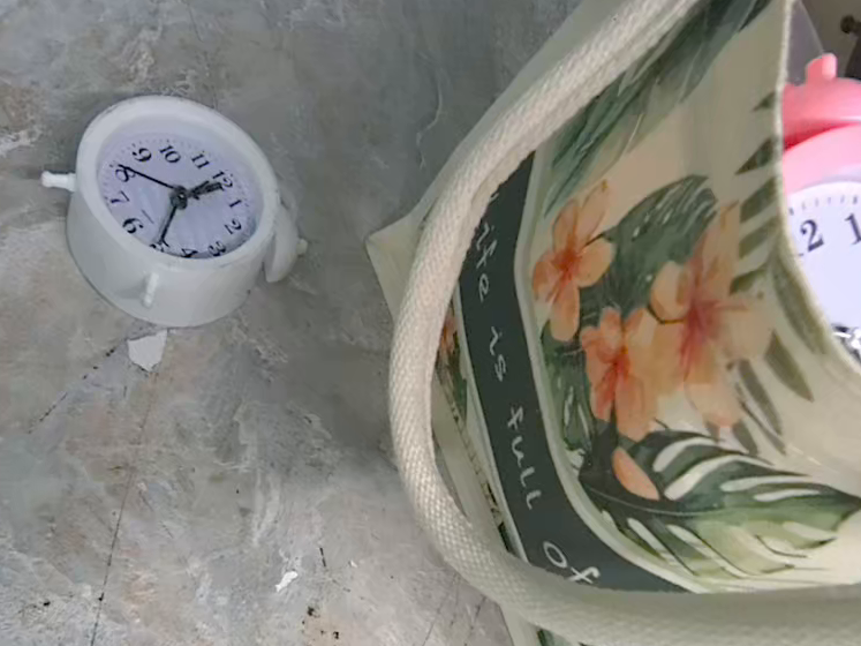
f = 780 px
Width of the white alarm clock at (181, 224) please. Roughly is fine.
About 0.09 m.

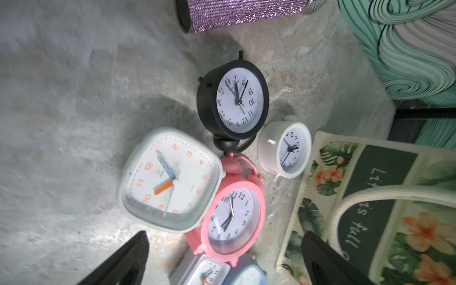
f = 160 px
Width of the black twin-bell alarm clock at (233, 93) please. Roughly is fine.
About 0.09 m.

